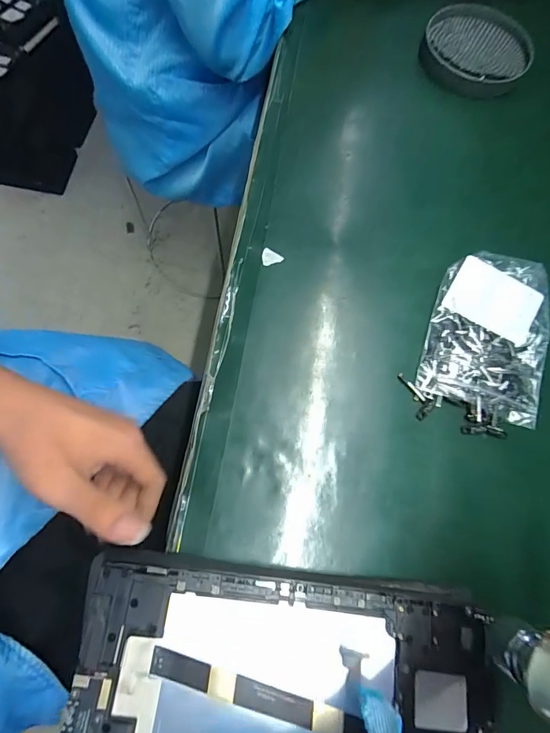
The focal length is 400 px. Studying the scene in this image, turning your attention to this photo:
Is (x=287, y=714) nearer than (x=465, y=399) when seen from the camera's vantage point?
Yes

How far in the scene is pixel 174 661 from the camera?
0.776 feet

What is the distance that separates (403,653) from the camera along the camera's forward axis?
0.807 feet

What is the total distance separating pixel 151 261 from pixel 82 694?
106.7 centimetres

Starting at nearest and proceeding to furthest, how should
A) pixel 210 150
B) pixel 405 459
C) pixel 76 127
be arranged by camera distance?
pixel 405 459 < pixel 210 150 < pixel 76 127

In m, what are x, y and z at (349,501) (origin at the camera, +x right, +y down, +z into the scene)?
(0.054, 0.098, 0.293)

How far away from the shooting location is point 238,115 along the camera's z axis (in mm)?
556

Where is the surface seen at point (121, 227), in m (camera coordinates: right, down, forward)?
(-0.447, -0.408, 1.173)

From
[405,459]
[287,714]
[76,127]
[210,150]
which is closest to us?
[287,714]

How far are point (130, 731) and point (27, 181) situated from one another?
4.350 ft

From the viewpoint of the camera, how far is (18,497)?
33.9cm

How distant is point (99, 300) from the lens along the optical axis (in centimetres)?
116.1

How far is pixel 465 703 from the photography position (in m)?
0.242

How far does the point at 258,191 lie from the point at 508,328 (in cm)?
24.9

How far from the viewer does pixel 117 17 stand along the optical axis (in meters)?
0.504

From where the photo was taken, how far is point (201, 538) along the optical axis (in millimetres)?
279

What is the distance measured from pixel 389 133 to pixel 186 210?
0.840m

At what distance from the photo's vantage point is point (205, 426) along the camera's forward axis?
0.303 m

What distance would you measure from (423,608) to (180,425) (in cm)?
30.5

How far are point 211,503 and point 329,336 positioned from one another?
6.17 inches

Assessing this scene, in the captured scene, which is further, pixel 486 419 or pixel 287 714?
pixel 486 419

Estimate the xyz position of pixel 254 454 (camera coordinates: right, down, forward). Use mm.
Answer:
(-15, 64, 297)

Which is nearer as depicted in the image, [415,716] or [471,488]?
[415,716]
